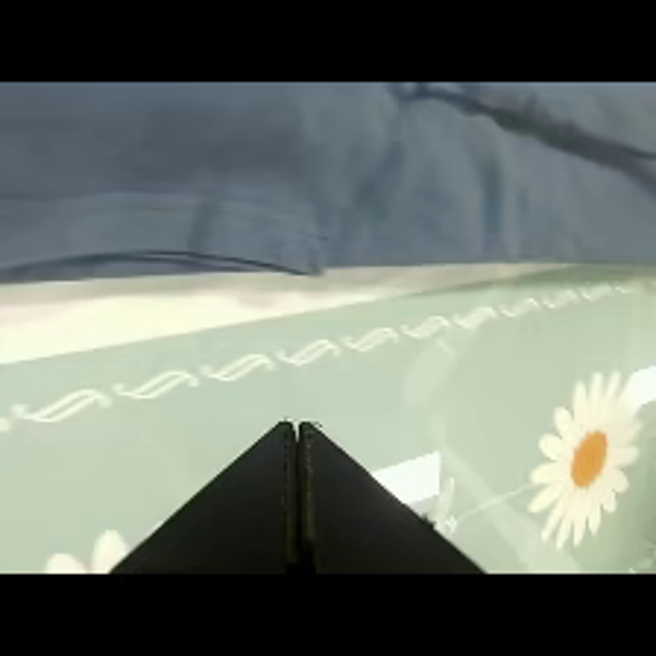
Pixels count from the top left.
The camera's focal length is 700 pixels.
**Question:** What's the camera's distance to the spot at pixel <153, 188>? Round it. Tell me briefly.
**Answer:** The estimated depth of the spot at pixel <153, 188> from the camera is 0.25 m.

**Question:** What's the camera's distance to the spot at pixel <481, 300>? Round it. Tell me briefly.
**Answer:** The estimated depth of the spot at pixel <481, 300> from the camera is 0.37 m.

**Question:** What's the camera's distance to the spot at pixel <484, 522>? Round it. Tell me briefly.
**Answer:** The estimated depth of the spot at pixel <484, 522> from the camera is 0.41 m.

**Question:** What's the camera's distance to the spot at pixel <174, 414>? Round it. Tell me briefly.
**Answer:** The estimated depth of the spot at pixel <174, 414> from the camera is 0.28 m.

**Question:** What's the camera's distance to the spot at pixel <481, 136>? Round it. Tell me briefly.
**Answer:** The estimated depth of the spot at pixel <481, 136> from the camera is 0.34 m.

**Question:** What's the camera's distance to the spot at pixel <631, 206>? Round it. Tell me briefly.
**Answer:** The estimated depth of the spot at pixel <631, 206> from the camera is 0.43 m.

